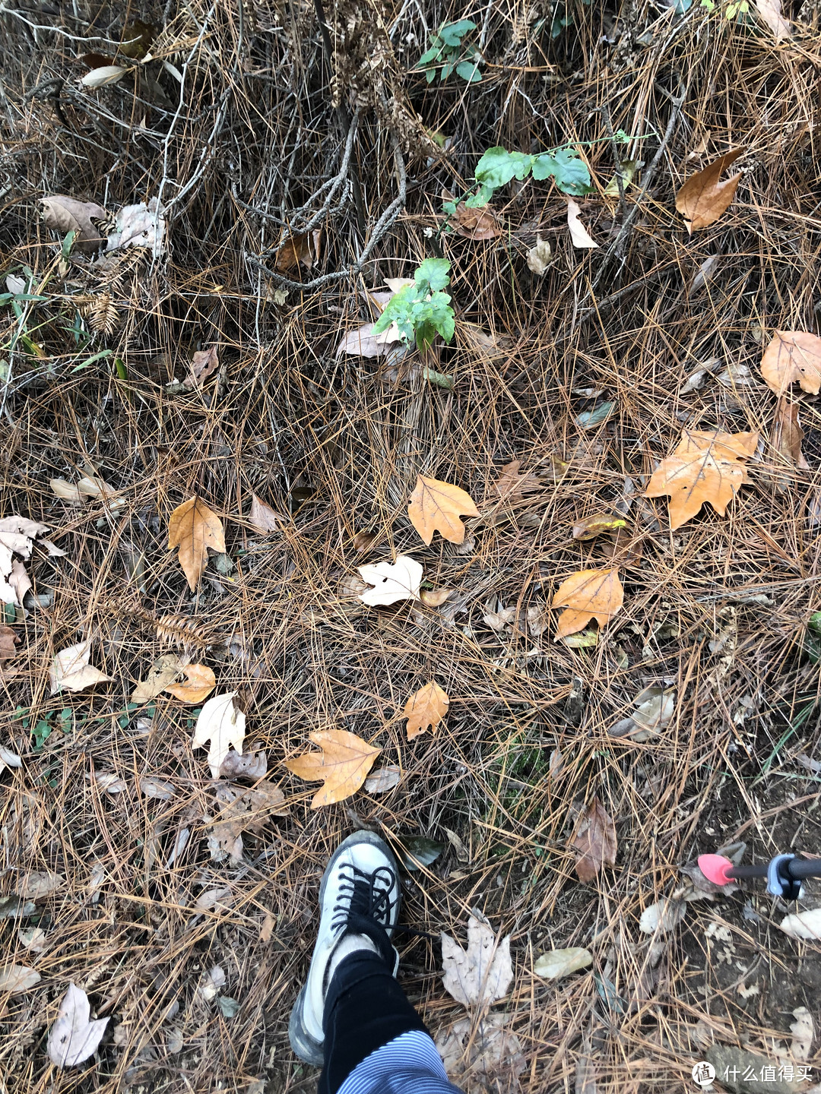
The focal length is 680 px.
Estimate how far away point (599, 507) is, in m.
0.840
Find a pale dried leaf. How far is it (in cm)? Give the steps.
Location: (477, 966)
Edge pixels: (474, 916), (479, 1009)
Size in the image = √((479 - 474)² + (1009 - 916)²) = 93 px
Actual size ≈ 10.3 cm
Depth = focal length × actual size / size in the image = 680 × 10.3 / 93 = 75.3 cm
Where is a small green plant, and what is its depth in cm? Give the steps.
Location: (422, 306)
Edge pixels: (404, 343), (445, 258)
Size in the image = √((445 - 404)² + (343 - 258)²) = 94 px
Actual size ≈ 10.3 cm
Depth = focal length × actual size / size in the image = 680 × 10.3 / 94 = 74.5 cm
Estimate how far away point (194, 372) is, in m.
0.951
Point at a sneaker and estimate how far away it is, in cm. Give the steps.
Location: (347, 930)
Edge pixels: (301, 1059), (380, 838)
Size in the image = √((380 - 301)² + (1059 - 838)²) = 235 px
Actual size ≈ 27.3 cm
Depth = focal length × actual size / size in the image = 680 × 27.3 / 235 = 79.0 cm
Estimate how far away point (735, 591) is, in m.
0.781
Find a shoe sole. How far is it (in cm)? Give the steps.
Location: (296, 1013)
Edge pixels: (299, 1057), (369, 832)
Size in the image = √((369 - 299)² + (1057 - 832)²) = 236 px
Actual size ≈ 26.6 cm
Depth = focal length × actual size / size in the image = 680 × 26.6 / 236 = 76.6 cm
